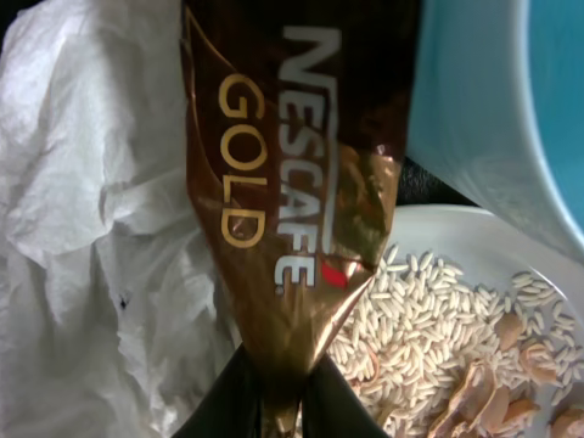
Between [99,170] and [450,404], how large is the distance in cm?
13.1

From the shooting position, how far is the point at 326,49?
0.067 m

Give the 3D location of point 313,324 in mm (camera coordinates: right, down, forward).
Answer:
(4, 20, 75)

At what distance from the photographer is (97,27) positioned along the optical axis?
0.083m

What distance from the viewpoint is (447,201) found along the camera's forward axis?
0.429 ft

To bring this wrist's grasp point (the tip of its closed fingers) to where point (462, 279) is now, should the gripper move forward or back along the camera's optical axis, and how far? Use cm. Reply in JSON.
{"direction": "forward", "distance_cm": 3.9}

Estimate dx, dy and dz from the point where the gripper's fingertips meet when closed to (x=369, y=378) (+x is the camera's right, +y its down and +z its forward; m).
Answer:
(0.029, 0.020, 0.038)

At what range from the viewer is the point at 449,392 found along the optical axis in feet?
0.448

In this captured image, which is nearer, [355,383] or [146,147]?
[146,147]

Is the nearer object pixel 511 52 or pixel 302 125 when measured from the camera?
pixel 511 52

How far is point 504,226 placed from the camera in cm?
12.0

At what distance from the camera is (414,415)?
0.137 m

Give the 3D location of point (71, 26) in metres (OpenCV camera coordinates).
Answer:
(-0.047, -0.041, 0.083)

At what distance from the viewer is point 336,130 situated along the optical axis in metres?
0.071

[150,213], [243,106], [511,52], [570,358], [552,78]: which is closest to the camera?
[511,52]

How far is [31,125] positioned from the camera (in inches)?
3.42

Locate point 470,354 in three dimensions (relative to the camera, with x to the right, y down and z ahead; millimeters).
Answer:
(61, 46, 136)

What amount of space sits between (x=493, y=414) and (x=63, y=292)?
14.2 centimetres

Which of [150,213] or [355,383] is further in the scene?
[355,383]

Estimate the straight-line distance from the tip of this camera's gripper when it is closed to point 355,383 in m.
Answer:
0.049

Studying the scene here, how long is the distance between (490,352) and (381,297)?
44mm

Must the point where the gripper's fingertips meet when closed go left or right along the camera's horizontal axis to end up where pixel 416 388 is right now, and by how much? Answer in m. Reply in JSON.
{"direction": "right", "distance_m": 0.045}

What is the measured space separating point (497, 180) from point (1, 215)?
4.17 inches

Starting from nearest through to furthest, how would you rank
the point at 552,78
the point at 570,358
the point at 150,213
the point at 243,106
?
the point at 243,106 → the point at 150,213 → the point at 552,78 → the point at 570,358

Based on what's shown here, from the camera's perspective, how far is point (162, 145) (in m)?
0.087

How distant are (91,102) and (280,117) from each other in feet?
0.146

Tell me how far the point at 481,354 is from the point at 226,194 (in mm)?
113
